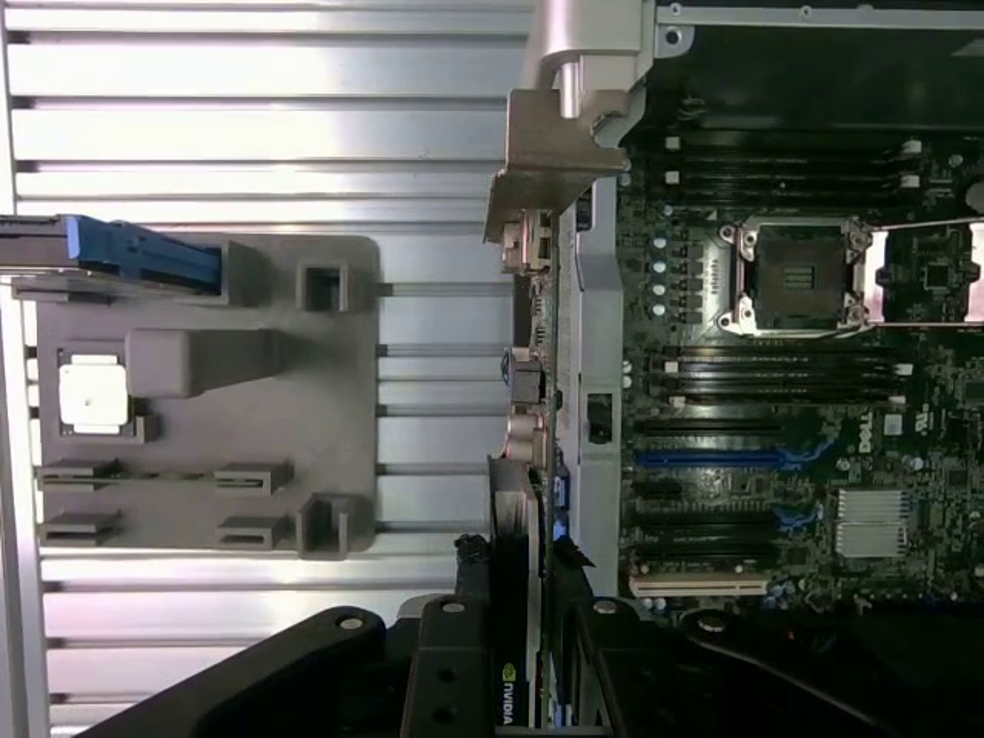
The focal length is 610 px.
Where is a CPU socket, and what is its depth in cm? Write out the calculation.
Pixel: (797, 265)
Edge pixels: (734, 276), (864, 278)
Apparent span = sqrt((864 - 734)^2 + (278 - 276)^2) = 130 px
True span: about 8.3 cm
Distance = focal length * true span / apparent span = 610 * 8.3 / 130 = 38.9 cm
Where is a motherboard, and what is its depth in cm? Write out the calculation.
Pixel: (804, 357)
Edge pixels: (800, 132), (800, 609)
Apparent span = 609 - 132 = 477 px
True span: about 30.8 cm
Distance = focal length * true span / apparent span = 610 * 30.8 / 477 = 39.4 cm
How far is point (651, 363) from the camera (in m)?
0.382
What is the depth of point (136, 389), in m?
0.254
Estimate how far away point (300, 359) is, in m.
0.395
